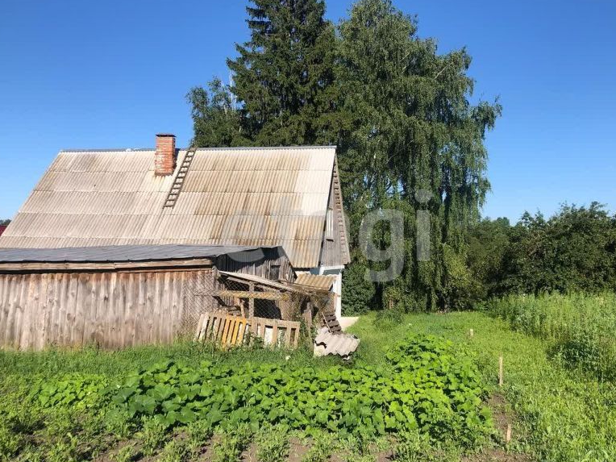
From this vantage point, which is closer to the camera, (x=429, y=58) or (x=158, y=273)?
(x=158, y=273)

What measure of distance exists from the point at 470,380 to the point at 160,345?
22.2 ft

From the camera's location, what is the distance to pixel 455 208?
21.6 m

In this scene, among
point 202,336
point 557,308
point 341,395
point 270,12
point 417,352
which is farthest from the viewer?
point 270,12

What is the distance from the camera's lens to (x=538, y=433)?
583 cm

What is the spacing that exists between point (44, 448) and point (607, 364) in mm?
9149

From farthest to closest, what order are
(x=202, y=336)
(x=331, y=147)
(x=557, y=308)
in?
(x=331, y=147) > (x=557, y=308) > (x=202, y=336)

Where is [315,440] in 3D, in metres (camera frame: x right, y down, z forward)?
(0.10, 2.54, 5.63)

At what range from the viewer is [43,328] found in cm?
1088

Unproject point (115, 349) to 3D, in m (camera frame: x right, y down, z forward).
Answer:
(-4.31, 2.66, 10.66)

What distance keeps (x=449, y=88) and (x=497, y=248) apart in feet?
25.4

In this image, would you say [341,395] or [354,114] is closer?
[341,395]

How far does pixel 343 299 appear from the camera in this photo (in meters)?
22.9

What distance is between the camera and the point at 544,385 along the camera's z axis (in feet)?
26.2

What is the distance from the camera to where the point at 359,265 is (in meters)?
22.9

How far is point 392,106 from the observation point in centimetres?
2178

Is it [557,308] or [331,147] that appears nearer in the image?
[557,308]

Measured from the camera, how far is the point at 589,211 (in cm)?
1862

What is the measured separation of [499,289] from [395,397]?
16.5 m

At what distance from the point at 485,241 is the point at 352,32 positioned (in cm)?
1975

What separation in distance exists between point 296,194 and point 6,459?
1276cm

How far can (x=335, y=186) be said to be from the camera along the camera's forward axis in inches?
800

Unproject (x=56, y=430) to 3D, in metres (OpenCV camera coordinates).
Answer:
(-2.97, 2.37, 5.63)
